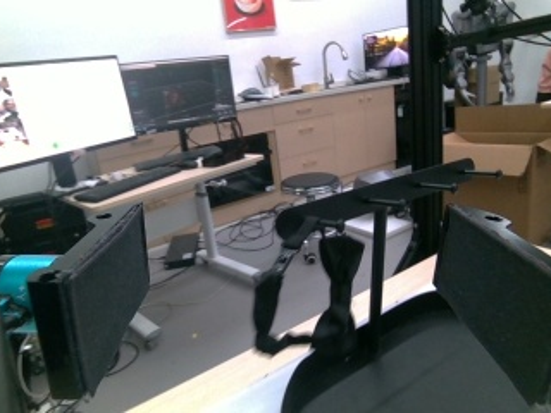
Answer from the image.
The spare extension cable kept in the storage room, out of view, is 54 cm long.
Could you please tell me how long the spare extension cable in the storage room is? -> The spare extension cable is 54 cm long.
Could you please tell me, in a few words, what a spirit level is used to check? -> Whether a surface is level or plumb
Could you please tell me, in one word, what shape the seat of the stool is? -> Round
Point x=11, y=97 — depth (centimeters)? Answer in a sentence. -> Looking through the camera, point x=11, y=97 is about 127 centimetres away.
Tell me the distance from the viewpoint to the lit white monitor screen at x=47, y=107. Report lengths in centimeters. Answer in a sentence. -> From where the picture was taken, the lit white monitor screen at x=47, y=107 is about 136 centimetres away.
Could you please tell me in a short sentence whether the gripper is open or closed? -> The gripper is open.
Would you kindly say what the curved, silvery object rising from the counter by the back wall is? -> It is a faucet.
